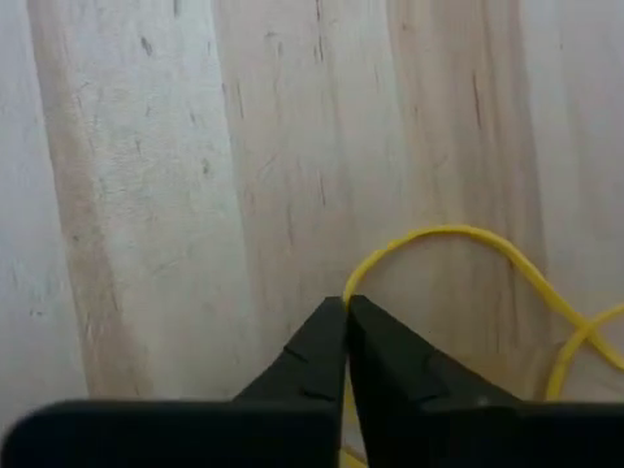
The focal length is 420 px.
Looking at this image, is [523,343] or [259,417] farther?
[523,343]

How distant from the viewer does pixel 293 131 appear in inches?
4.12

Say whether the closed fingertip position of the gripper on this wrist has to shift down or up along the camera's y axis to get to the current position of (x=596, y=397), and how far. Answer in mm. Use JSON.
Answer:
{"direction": "down", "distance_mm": 23}

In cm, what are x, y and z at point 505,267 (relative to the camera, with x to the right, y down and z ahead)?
(4.9, 0.9, 10.8)

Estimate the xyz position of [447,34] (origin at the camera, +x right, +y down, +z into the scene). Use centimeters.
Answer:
(3.4, -4.9, 10.5)

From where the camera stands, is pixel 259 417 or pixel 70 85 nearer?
pixel 259 417

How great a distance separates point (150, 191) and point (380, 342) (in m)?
0.066

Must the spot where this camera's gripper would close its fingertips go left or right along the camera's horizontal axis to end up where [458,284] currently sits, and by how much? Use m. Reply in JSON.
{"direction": "right", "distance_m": 0.028}

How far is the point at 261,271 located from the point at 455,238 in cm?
5.0

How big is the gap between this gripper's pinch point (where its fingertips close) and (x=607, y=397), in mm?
73

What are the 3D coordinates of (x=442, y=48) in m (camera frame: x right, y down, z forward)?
(0.032, -0.046, 0.105)

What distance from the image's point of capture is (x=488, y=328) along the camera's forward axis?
10.9cm

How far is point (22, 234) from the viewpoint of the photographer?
10.3 cm

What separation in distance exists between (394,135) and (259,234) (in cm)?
4.2

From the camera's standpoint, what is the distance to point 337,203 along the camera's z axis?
106 millimetres

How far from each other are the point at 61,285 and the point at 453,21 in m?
0.118

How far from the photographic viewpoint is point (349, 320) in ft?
0.300

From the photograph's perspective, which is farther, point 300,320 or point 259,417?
point 300,320

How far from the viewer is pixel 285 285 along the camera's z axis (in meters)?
0.106

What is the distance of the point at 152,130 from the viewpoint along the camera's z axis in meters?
0.103

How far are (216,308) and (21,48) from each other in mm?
79

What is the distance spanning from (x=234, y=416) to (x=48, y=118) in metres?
0.100

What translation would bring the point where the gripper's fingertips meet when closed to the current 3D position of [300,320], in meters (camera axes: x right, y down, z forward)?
(-0.012, 0.002, -0.003)

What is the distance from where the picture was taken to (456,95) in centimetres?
10.6

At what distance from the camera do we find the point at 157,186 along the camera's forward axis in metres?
0.104
